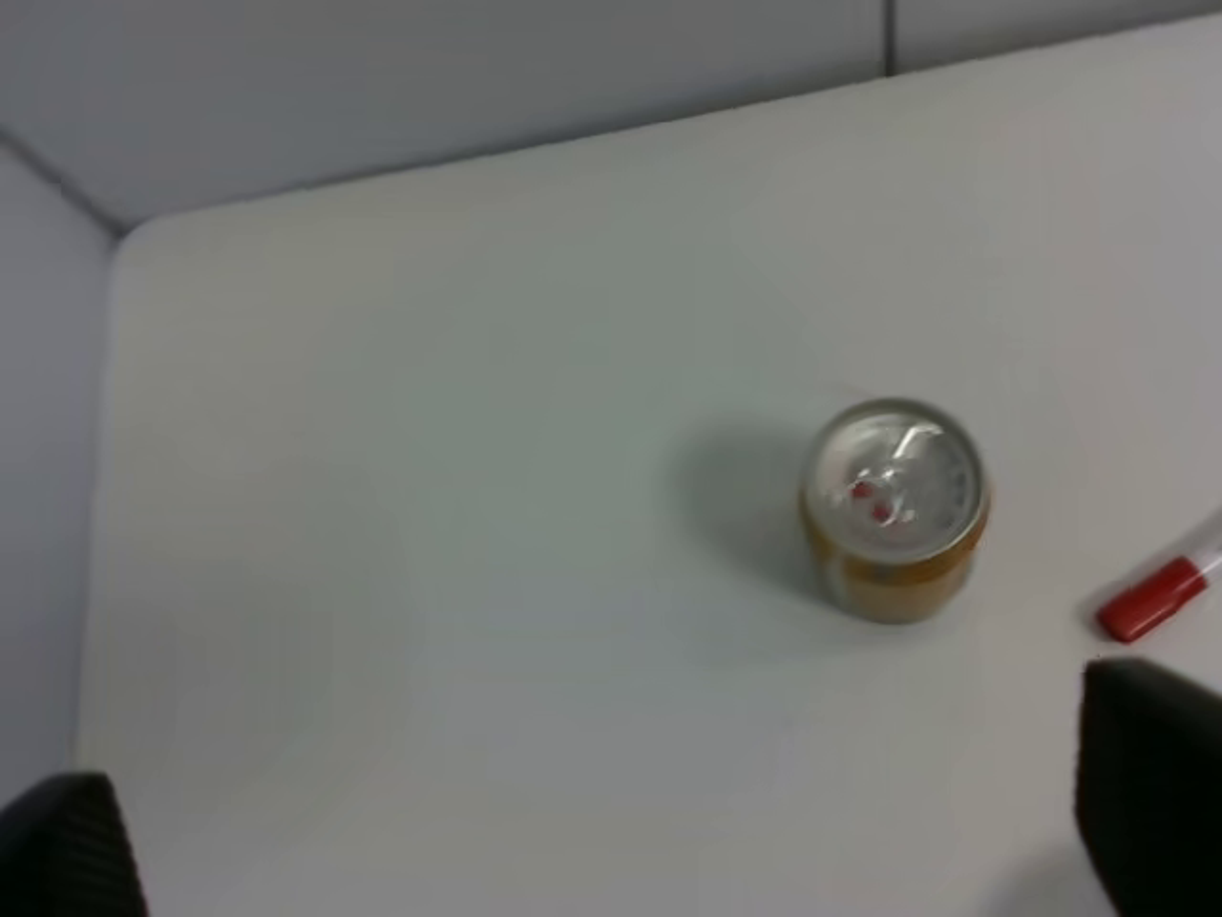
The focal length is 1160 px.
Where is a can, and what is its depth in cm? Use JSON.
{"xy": [892, 495], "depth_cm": 39.9}
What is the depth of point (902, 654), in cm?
46.7
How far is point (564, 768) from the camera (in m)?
0.476
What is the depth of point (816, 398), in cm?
51.7
